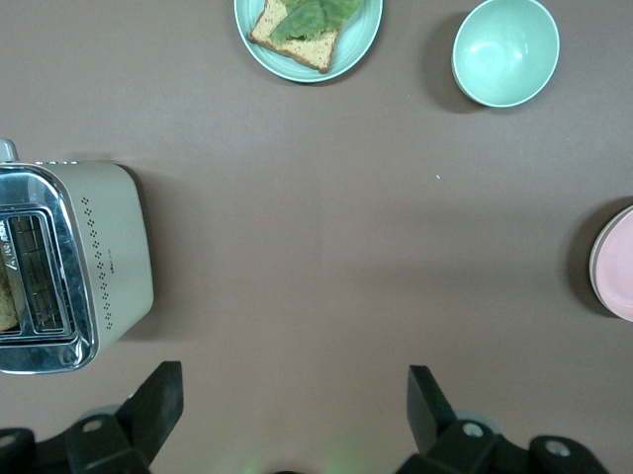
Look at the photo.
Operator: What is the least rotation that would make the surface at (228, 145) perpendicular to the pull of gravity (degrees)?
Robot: 0 deg
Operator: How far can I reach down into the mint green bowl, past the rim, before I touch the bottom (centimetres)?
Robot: 3.6 cm
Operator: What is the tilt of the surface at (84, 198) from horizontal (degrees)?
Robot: 88 deg
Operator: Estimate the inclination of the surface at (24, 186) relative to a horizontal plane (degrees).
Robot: 3 deg
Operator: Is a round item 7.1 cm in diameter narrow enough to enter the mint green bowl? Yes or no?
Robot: yes
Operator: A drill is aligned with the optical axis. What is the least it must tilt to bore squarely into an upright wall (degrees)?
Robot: 79 deg
